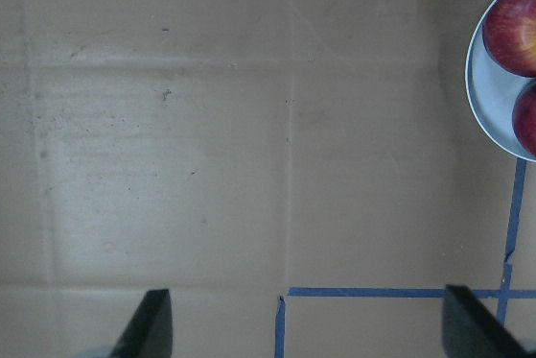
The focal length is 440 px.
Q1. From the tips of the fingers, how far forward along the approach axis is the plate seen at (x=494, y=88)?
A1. roughly 10.5 in

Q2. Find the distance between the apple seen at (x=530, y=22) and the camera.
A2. roughly 13.7 in

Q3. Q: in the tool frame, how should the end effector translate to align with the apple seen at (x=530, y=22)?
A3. 7.5 in right; 5.2 in up

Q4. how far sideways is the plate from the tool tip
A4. 7.8 in right

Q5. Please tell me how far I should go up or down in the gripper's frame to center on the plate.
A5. 3.1 in up

